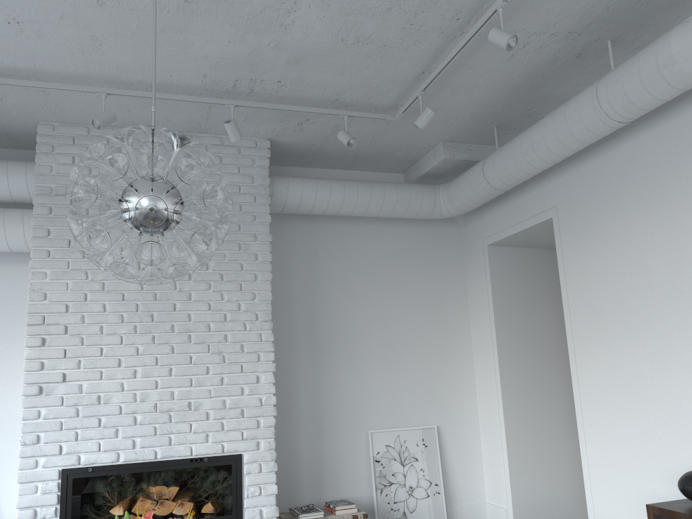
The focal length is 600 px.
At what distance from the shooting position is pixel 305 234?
5.32m

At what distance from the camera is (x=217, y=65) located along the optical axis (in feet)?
11.9

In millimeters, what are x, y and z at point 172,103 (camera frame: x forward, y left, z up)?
(4096, 1185, 1065)

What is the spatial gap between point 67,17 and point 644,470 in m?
4.15

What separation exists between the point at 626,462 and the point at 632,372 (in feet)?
1.90

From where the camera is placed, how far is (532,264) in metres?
5.50

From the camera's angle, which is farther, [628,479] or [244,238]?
[244,238]

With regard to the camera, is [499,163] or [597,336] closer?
[597,336]

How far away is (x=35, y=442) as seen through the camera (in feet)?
12.6

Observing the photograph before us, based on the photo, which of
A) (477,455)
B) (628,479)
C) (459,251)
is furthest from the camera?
(459,251)

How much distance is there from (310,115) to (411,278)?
190 cm

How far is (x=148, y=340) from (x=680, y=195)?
3493 mm

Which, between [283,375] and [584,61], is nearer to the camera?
[584,61]

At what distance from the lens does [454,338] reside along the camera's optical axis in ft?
18.2

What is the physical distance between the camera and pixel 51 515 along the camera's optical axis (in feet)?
12.4

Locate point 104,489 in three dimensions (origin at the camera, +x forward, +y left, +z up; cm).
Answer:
(392, 158, -151)

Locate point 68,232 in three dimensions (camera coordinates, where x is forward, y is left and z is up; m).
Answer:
(4.17, 1.93, 0.19)

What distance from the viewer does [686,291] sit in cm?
336

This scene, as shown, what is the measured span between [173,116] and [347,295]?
2.10 m

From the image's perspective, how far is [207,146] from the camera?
4601mm

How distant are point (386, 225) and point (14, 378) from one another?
328 cm

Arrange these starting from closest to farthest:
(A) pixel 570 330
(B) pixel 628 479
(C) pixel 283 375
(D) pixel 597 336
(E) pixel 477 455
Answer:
(B) pixel 628 479 → (D) pixel 597 336 → (A) pixel 570 330 → (C) pixel 283 375 → (E) pixel 477 455

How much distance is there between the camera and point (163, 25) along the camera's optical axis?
10.5 ft
